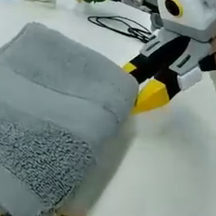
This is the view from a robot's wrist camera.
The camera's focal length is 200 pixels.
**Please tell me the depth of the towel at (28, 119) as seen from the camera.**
The depth is 12.7 cm.

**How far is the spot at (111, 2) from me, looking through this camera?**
It's roughly 134.0 cm from the lens.

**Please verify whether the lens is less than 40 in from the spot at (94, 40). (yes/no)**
yes

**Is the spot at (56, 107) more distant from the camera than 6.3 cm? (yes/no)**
yes

